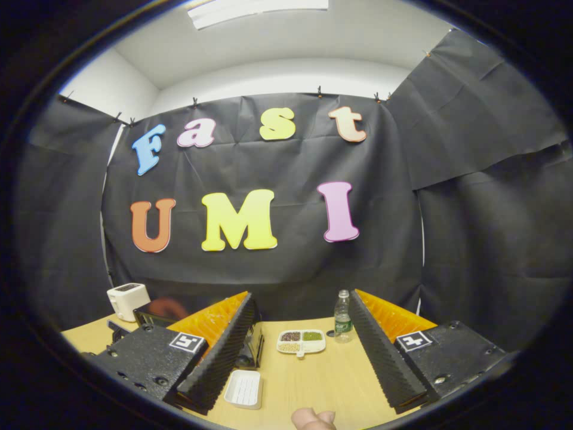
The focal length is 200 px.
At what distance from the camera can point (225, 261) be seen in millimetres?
828

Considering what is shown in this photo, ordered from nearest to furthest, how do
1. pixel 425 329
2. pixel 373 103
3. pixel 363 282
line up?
pixel 425 329 < pixel 363 282 < pixel 373 103

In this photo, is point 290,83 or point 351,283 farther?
point 290,83

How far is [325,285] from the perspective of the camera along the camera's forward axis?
31.79 inches

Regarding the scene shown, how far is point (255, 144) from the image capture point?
93.9 cm

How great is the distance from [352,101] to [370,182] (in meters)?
0.665

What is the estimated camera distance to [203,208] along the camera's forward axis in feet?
2.836

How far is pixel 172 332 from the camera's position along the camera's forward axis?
0.229ft

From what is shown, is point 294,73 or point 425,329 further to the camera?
point 294,73

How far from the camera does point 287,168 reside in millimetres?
923

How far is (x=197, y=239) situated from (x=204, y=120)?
78.2 cm

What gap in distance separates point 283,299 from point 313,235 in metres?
0.362

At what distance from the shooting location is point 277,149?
0.932 m

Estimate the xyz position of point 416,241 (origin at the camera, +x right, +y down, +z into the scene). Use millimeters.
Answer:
(659, 152, 815)

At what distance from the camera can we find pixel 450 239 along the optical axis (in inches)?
23.65

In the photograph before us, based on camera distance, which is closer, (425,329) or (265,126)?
(425,329)

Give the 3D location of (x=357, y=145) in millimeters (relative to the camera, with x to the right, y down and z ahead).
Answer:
(380, -430, 934)

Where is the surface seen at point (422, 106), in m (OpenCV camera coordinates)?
(0.678, -0.643, 0.640)

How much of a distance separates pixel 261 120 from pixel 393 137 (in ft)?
2.534

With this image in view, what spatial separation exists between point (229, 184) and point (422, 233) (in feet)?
3.368

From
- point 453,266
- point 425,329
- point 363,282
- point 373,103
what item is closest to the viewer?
point 425,329

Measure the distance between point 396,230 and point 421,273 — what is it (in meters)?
0.316

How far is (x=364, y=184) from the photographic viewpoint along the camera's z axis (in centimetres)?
87.3
